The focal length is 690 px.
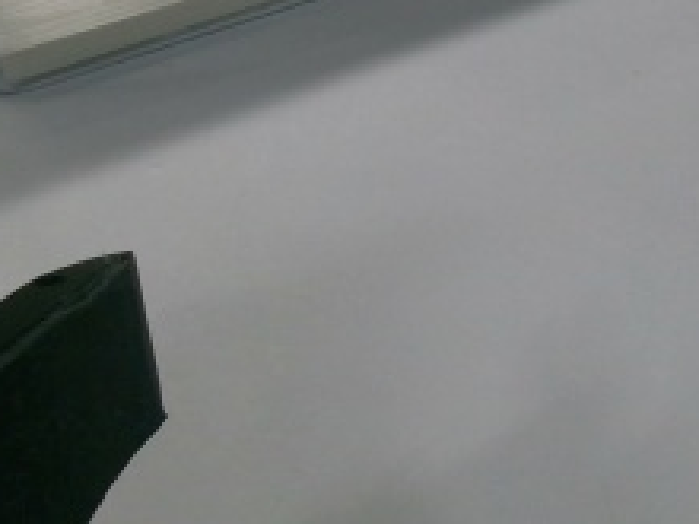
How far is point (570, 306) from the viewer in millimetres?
175

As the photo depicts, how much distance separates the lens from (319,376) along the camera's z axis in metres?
0.163

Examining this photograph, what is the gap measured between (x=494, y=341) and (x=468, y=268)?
0.079 ft

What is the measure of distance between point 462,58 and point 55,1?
13.4 cm

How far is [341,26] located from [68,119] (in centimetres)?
9.8

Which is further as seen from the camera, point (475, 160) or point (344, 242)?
point (475, 160)

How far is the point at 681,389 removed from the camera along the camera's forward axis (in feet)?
0.516

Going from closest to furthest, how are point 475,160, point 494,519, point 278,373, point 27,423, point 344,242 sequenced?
point 27,423 → point 494,519 → point 278,373 → point 344,242 → point 475,160

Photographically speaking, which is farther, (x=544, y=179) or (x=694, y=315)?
(x=544, y=179)

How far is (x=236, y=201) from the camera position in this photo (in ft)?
0.658

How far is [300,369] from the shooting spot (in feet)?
0.538

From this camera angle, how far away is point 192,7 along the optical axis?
0.785ft

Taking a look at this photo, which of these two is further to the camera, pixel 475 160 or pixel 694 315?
pixel 475 160

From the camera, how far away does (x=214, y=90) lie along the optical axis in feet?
0.764

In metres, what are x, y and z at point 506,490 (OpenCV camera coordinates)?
(0.034, 0.049, 0.142)

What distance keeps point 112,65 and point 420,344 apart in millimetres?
146

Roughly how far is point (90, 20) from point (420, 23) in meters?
0.112

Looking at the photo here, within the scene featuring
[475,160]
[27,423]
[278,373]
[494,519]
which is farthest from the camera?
[475,160]

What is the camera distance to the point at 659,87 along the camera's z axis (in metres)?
0.236

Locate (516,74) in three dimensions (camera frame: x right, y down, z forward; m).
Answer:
(0.059, -0.066, 0.240)

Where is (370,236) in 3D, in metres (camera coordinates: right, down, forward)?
(0.006, -0.007, 0.191)

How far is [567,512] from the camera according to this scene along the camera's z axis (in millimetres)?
138

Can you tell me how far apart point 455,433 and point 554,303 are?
4.7 cm
